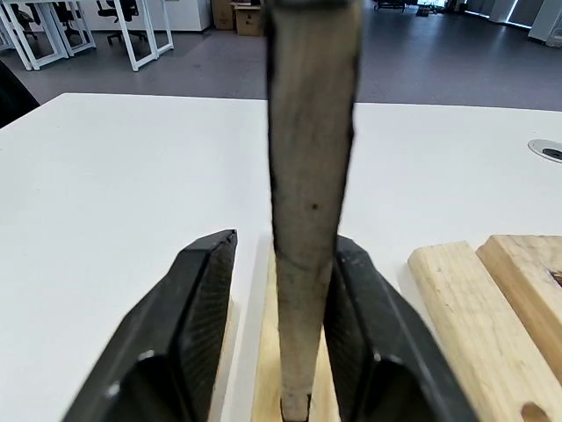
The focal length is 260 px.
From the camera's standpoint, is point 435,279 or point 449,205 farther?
point 449,205

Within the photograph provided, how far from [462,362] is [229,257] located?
123 mm

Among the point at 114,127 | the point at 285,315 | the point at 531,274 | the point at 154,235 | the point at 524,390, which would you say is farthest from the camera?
the point at 114,127

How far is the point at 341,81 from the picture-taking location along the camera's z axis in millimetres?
37

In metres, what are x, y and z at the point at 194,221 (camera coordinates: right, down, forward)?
(-0.072, -0.003, 0.223)

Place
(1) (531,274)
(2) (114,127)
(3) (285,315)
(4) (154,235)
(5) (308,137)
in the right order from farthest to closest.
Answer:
(2) (114,127), (4) (154,235), (1) (531,274), (3) (285,315), (5) (308,137)

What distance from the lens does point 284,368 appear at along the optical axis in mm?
81

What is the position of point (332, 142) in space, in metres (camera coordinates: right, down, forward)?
(0.008, -0.013, 0.042)

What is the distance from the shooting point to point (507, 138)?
1.101 feet

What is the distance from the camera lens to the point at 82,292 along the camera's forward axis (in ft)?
0.569

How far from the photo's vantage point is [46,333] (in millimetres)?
154

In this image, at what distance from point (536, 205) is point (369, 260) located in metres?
0.272

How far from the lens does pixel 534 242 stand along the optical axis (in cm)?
17.0

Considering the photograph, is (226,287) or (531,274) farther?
(531,274)

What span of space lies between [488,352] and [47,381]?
22.0cm

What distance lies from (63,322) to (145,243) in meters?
0.068

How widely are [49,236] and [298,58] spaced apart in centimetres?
25.3

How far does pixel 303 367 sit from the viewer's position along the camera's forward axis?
79mm

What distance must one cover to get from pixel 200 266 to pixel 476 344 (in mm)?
137

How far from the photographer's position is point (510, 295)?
6.17 inches

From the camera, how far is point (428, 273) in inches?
6.26

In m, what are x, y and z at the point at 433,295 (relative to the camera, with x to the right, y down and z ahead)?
(0.087, 0.041, 0.152)

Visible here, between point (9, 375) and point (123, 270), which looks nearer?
point (9, 375)
